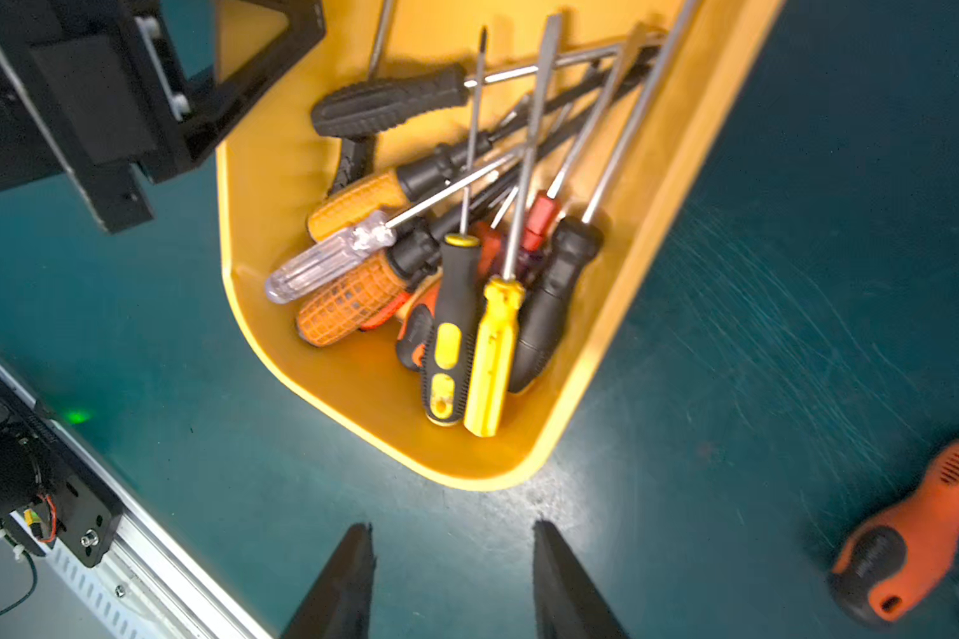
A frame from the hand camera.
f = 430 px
Compute the up-down displacement of the black-and-yellow screwdriver at (457, 308) from the gripper's pointing axis in the tool frame. Answer: up: 0.5 in
Do the fingers need to come up or go down in the wrist cam's view to aim at the black handle at (368, 107)? Answer: up
Is the black handle at (368, 107) located at the right of the gripper, in this picture? Return a boolean. Answer: false
camera to the orange handle at (898, 552) distance pls Answer: 7.0 in
Left/right offset of the orange handle at (898, 552) with respect to the end effector? Answer: right: 7.4 in
Where along the depth axis is the black handle at (368, 107), counting from the camera? Answer: 7.3 in
If the end effector travels 8.5 in straight along where it's pointed, does it stop short of the black-and-yellow screwdriver at (457, 308)? Return a boolean. Answer: false
